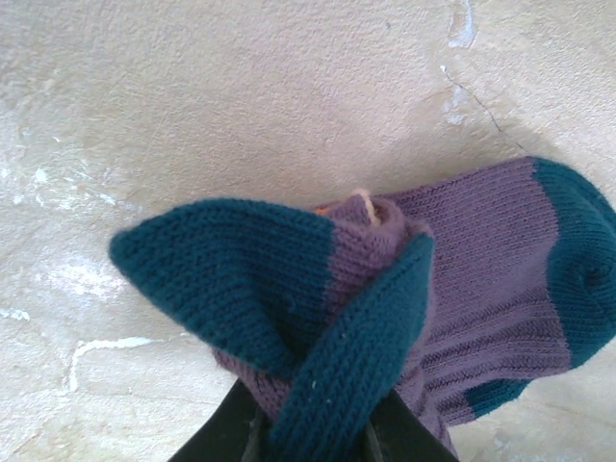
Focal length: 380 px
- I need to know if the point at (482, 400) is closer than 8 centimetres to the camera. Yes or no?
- no
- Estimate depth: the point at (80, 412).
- 11.0 centimetres
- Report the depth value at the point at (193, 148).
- 9.8 centimetres
